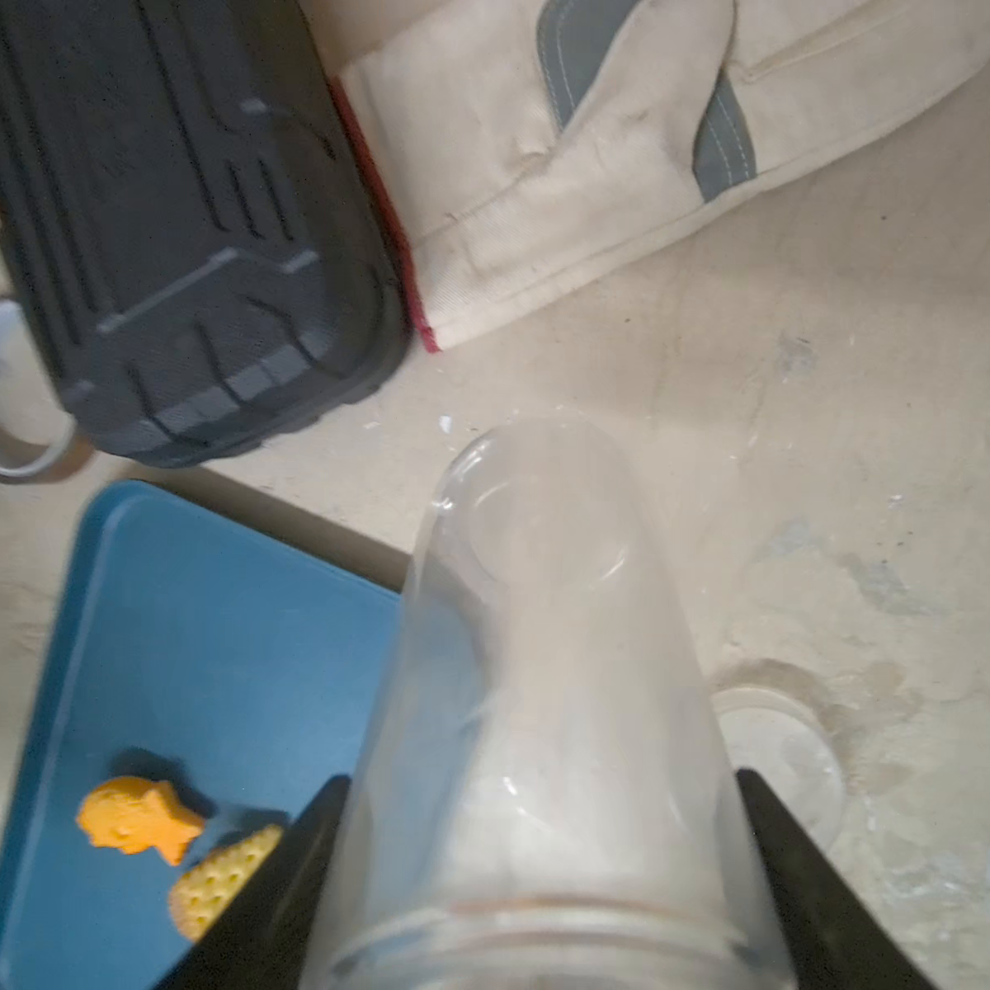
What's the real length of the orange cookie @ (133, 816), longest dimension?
6.0 centimetres.
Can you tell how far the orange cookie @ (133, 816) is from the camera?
27.1 centimetres.
